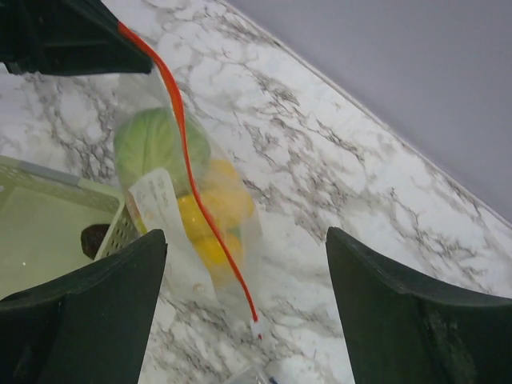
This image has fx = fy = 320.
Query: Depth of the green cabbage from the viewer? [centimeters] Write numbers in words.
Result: Twenty-nine centimetres
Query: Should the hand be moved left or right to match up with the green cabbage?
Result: Left
